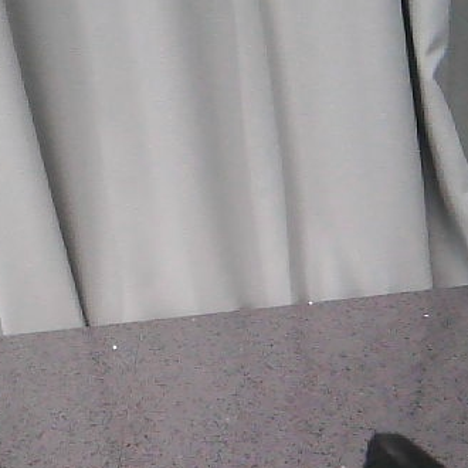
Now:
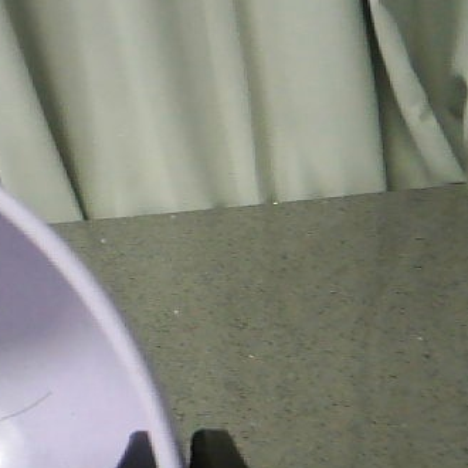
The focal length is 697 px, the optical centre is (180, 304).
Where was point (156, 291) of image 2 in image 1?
[196, 398]
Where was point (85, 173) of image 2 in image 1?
[91, 273]
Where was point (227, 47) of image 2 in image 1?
[266, 129]
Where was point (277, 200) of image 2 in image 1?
[310, 301]
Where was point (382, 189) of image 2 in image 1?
[428, 287]
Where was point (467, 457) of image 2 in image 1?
out of view
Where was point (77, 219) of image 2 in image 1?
[78, 324]
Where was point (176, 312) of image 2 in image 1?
[228, 420]
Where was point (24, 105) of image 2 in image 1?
[31, 190]
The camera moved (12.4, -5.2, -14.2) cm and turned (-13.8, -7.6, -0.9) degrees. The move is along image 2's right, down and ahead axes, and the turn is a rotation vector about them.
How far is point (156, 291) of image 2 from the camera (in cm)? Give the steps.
Match in image 1: (196, 398)
Lens distortion: small
Without the rotation = (196, 398) rotated by (13.8, 7.6, 0.9) degrees = (289, 230)
Disparity in x = 289 − 156 = 133 px
Pixels from centre = 289 − 180 = 109 px
Depth = (focal length × move right − pixels from centre × move ahead) / disparity = (697 × 12.4 − 109 × (-14.2)) / 133 = (8642.8 − (-1547.8)) / 133 = 10190.6 / 133 = 76.6 cm
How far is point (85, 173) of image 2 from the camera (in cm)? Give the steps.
Match in image 1: (91, 273)
Lens distortion: small
Without the rotation = (91, 273) rotated by (13.8, 7.6, 0.9) degrees = (185, 100)
Disparity in x = 185 − 85 = 100 px
Pixels from centre = 185 − 180 = 5 px
Depth = (focal length × move right − pixels from centre × move ahead) / disparity = (697 × 12.4 − 5 × (-14.2)) / 100 = (8642.8 − (-71)) / 100 = 8713.8 / 100 = 87.1 cm
